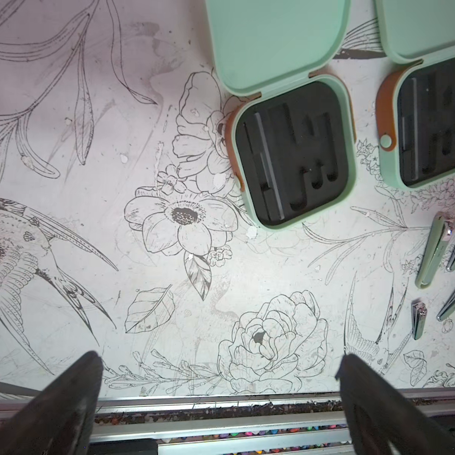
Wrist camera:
how far do the fingers have to go forward to get to the mint-green case at <276, 40> Approximately 0.156 m.
Figure out whether the small clipper at <440, 232> lies left or right of the hand. Going by the photo, right.
What left-right shift would put the TCP in line with the mint-green case at <276, 40>? 0.039 m to the right.
I need the approach-axis distance from the fingertips to the small clipper at <440, 232>. 0.201 m ahead.
